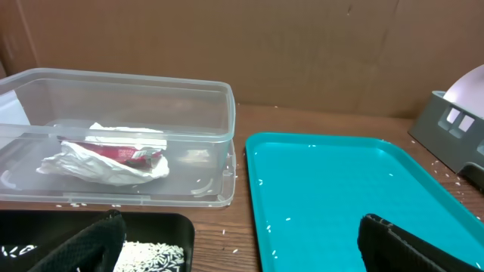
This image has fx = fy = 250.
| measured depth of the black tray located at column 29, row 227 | 23.7 centimetres |
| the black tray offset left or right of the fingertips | left 20.7 centimetres |
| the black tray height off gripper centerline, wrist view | down 11.1 centimetres |
